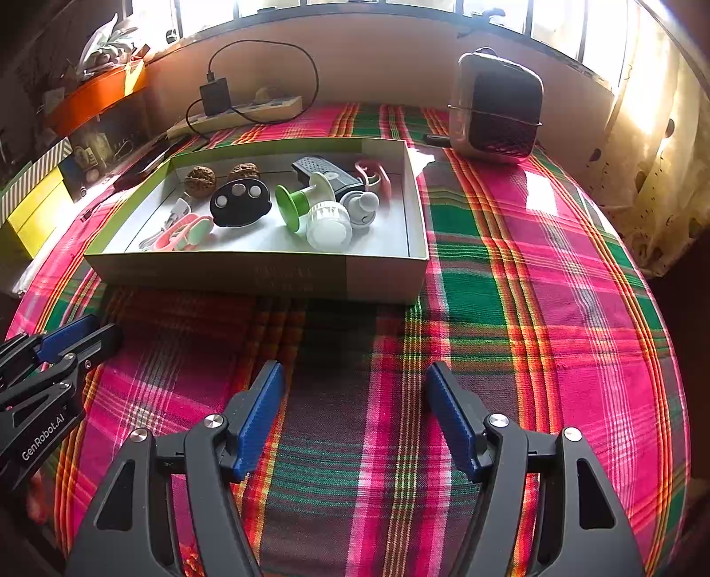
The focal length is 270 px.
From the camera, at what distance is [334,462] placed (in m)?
0.100

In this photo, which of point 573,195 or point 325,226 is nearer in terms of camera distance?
point 325,226

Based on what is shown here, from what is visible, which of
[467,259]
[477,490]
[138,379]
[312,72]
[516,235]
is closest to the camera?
[477,490]

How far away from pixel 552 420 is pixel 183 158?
36.7 centimetres

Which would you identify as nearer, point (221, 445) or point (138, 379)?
point (221, 445)

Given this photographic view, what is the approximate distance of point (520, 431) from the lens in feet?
0.209

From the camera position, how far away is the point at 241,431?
6.9cm

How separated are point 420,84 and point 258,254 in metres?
0.489

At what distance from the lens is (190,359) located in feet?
0.414

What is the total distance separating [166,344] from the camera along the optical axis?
5.14 inches

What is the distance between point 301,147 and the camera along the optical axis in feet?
0.697

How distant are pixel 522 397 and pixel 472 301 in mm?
62

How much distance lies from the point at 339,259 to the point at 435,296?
0.062 m

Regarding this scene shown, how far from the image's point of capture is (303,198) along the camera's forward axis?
0.165 m

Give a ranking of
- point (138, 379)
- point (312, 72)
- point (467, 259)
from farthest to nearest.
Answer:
point (312, 72) → point (467, 259) → point (138, 379)

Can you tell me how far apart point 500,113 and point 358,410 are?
310mm

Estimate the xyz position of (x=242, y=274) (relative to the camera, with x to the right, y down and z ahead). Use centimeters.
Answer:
(-5.7, -1.2, 13.3)

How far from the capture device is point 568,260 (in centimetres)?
17.3

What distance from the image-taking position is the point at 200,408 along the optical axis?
0.111 metres

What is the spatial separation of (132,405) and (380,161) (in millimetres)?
258

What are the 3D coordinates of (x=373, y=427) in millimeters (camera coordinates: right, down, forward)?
(9, 56, 109)

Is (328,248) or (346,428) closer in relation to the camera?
(346,428)

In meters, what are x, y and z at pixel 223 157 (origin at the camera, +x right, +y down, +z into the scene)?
(-0.126, -0.136, 0.219)
